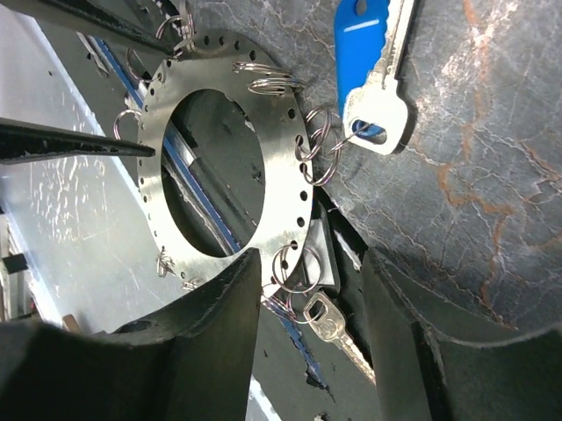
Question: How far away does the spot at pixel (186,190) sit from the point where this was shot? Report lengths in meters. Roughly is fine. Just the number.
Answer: 0.23

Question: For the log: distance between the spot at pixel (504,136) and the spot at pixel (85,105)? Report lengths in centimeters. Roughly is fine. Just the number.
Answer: 30

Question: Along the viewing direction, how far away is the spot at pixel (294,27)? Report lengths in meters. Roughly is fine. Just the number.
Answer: 0.15

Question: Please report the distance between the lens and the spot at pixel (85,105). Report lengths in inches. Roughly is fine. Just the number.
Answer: 12

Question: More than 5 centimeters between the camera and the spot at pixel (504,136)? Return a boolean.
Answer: true

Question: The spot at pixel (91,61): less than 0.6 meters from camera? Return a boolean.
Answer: true

